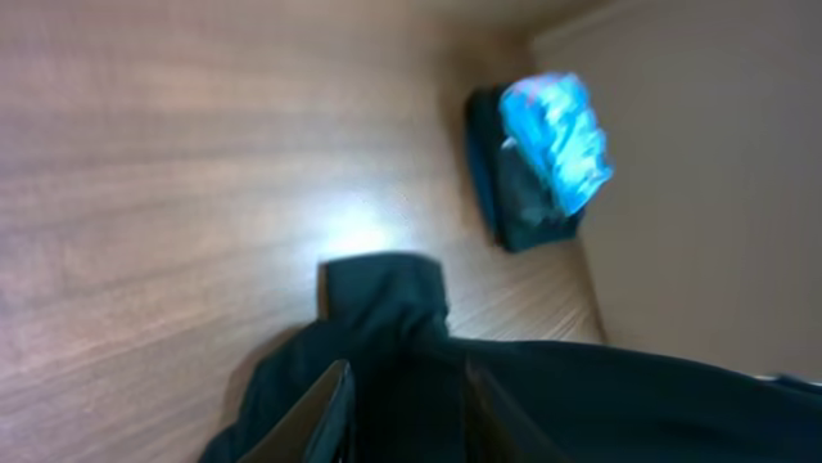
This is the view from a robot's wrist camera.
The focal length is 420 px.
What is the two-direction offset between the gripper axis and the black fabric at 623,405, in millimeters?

To line the gripper up with the black fabric at 623,405 in its own frame, it should move 137 mm to the right and 145 mm down.

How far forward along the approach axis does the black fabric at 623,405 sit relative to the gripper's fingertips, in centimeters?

The black fabric at 623,405: 12.0 cm.

